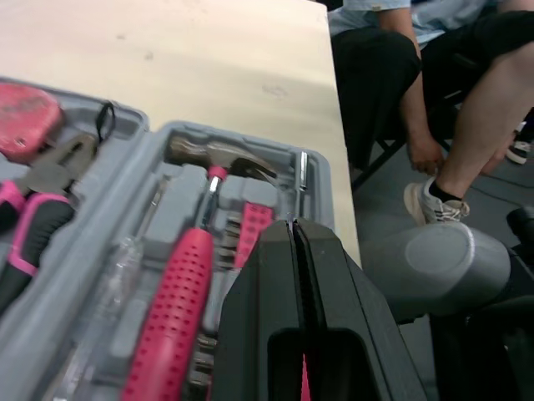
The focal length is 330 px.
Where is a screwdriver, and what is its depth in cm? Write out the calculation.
Location: (118, 284)
Endpoints: (100, 284), (129, 296)
Span in the image = sqrt((129 - 100)^2 + (296 - 284)^2) = 31 px
Actual span: about 1.4 cm
Depth = focal length * actual span / span in the image = 330 * 1.4 / 31 = 14.9 cm
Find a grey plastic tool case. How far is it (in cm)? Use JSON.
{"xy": [32, 357], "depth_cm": 11.9}
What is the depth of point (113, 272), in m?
0.15
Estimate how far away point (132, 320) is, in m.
0.14
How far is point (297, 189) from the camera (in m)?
0.21
